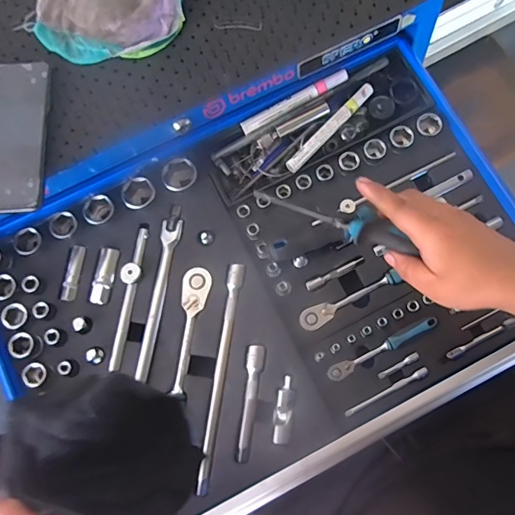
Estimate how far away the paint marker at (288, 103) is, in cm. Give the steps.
Opposite edges: (242, 131), (347, 73)
Physical size across the view ~ 14.6 cm
Size in the image = sqrt((347 - 242)**2 + (131 - 73)**2) = 120 px
Focal length ~ 430 px
Distance = focal length * physical size / size in the image = 430 * 14.6 / 120 = 52.3 cm
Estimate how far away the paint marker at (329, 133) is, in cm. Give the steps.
Opposite edges: (287, 170), (372, 86)
Physical size across the view ~ 14.3 cm
Size in the image = sqrt((372 - 287)**2 + (170 - 86)**2) = 120 px
Distance = focal length * physical size / size in the image = 430 * 14.3 / 120 = 51.2 cm
